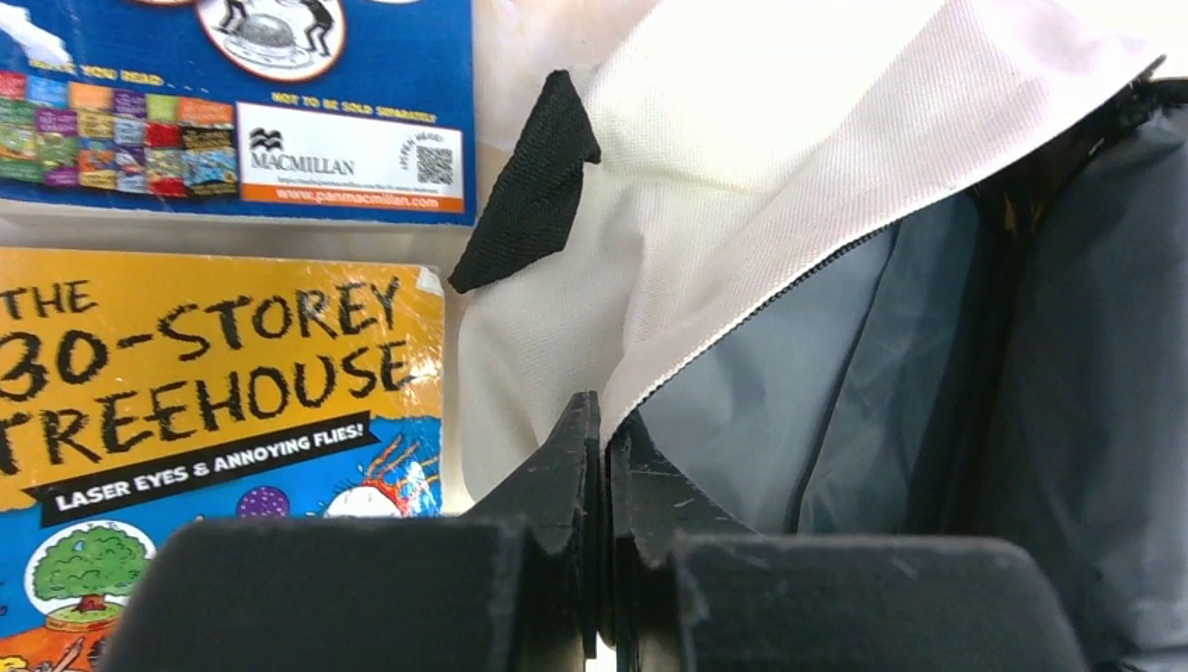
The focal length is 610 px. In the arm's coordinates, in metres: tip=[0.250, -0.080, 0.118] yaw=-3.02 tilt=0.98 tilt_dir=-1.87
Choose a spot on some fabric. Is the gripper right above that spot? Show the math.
Fabric: pixel (789, 129)
Spot straight below the gripper: (534, 399)
Gap right in the image ≈ 0.062 m
Gap up in the image ≈ 0.080 m
Image right, in the arm's axes = (cos(yaw), sin(yaw)) = (cos(-3.02), sin(-3.02)) = (-0.993, -0.121)
Image up, in the arm's axes = (-sin(yaw), cos(yaw)) = (0.121, -0.993)
Move = gap right * image right + gap up * image up = 0.062 * (-0.993, -0.121) + 0.080 * (0.121, -0.993) = (-0.052, -0.087) m
Target = tip + move = (0.250, -0.080) + (-0.052, -0.087) = (0.198, -0.167) m
Length of the move = sqrt((-0.052)^2 + (-0.087)^2) = 0.101 m
Lined up (within 0.02 m)? 0.101 >= 0.02, so no
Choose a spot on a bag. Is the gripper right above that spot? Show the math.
Bag: pixel (942, 329)
Spot straight below the gripper: (534, 399)
Gap right in the image ≈ 0.223 m
Gap up in the image ≈ 0.021 m
Image right, in the arm's axes = (cos(yaw), sin(yaw)) = (cos(-3.02), sin(-3.02)) = (-0.993, -0.121)
Image up, in the arm's axes = (-sin(yaw), cos(yaw)) = (0.121, -0.993)
Move = gap right * image right + gap up * image up = 0.223 * (-0.993, -0.121) + 0.021 * (0.121, -0.993) = (-0.219, -0.048) m
Target = tip + move = (0.250, -0.080) + (-0.219, -0.048) = (0.031, -0.128) m
Length of the move = sqrt((-0.219)^2 + (-0.048)^2) = 0.224 m
Lined up (within 0.02 m)? 0.224 >= 0.02, so no
